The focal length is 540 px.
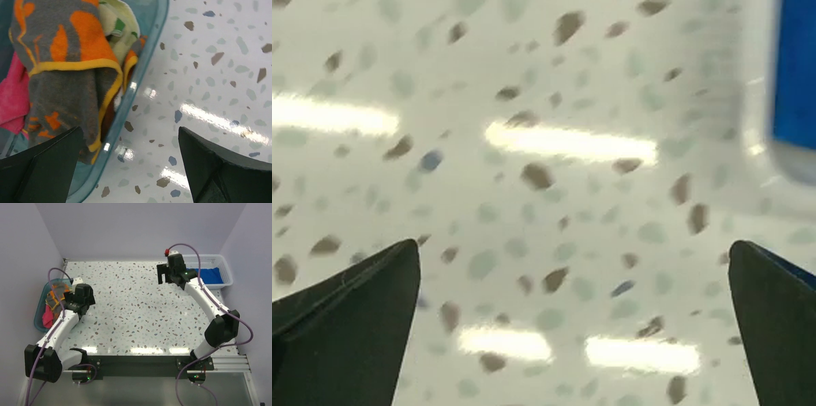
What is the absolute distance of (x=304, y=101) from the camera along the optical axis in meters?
0.357

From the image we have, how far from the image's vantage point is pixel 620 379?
366 mm

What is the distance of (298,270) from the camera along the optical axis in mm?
363

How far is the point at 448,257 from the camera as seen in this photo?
362mm

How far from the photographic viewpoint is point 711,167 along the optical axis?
359mm

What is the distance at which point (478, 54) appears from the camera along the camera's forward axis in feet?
1.166

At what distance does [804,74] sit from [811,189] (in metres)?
0.114

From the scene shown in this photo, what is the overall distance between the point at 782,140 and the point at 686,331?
145 millimetres

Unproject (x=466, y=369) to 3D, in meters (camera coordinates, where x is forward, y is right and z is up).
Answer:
(0.366, -0.052, -0.112)

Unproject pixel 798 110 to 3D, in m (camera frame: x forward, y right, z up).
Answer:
(0.335, 0.165, 0.060)

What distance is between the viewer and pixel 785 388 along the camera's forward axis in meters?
0.109

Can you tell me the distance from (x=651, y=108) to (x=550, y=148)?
73 mm

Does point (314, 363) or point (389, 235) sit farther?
point (389, 235)

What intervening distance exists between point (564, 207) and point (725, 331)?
14.1cm

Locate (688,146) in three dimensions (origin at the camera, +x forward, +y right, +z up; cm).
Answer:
(35.8, 9.8, 3.9)

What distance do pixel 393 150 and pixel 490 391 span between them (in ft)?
0.574

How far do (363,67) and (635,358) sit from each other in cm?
26.7

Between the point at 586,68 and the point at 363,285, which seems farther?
the point at 586,68

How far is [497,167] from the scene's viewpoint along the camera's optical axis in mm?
359

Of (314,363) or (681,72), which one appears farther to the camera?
(681,72)

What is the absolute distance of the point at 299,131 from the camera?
35.8 cm
